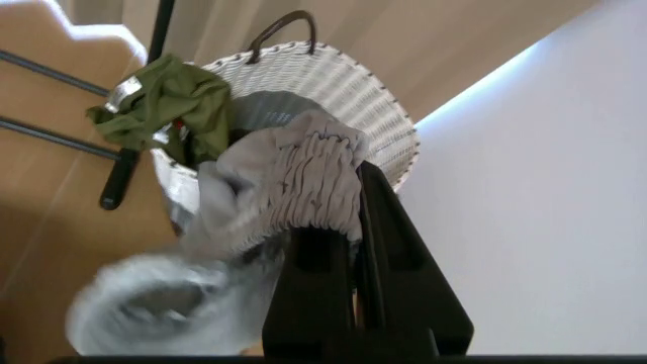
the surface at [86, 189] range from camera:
70 cm
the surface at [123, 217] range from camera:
72 cm
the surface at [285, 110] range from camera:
78 cm
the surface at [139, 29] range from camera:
85 cm
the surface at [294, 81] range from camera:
70 cm
